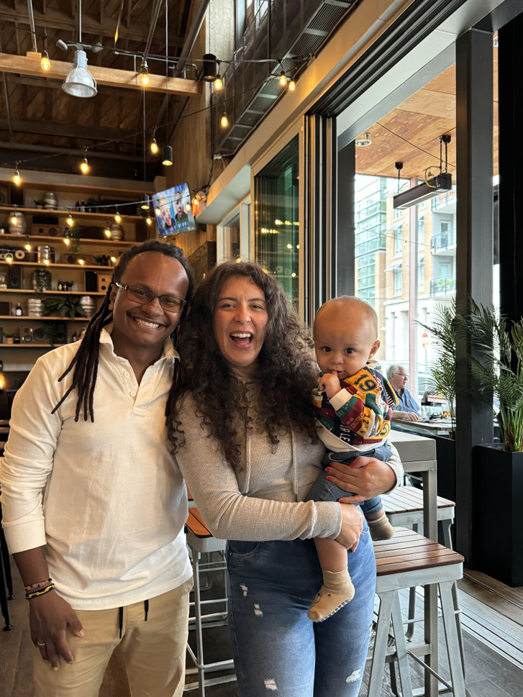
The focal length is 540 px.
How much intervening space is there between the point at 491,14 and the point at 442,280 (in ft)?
8.34

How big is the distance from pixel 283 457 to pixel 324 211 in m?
3.23

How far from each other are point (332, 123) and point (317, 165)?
0.33m

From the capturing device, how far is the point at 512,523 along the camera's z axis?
3109mm

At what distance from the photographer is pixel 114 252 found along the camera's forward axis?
9.80 metres

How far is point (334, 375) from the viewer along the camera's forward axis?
4.33 feet

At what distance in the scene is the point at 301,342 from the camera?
144 cm

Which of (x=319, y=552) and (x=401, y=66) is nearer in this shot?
(x=319, y=552)

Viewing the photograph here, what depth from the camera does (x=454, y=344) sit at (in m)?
3.46

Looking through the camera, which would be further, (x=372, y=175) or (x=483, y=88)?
(x=372, y=175)

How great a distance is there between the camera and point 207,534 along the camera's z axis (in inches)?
80.6

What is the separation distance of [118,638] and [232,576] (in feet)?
0.91

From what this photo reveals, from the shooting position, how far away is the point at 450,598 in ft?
5.50

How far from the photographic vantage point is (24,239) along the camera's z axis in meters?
9.16

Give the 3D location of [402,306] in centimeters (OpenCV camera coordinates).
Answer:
(152, -46, 585)

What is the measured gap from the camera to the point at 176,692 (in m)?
1.29

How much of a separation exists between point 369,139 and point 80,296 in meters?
5.81

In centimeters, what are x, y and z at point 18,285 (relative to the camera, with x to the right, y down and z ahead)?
(-402, -105, 898)

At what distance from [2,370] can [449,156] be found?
7425 millimetres

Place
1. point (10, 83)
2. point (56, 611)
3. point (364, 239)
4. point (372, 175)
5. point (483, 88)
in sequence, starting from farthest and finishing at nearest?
point (10, 83), point (372, 175), point (364, 239), point (483, 88), point (56, 611)

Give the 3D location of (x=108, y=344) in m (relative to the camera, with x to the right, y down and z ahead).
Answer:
(-0.35, -0.01, 1.24)

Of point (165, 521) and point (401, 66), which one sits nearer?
point (165, 521)

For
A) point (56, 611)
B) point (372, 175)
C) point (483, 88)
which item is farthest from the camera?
point (372, 175)
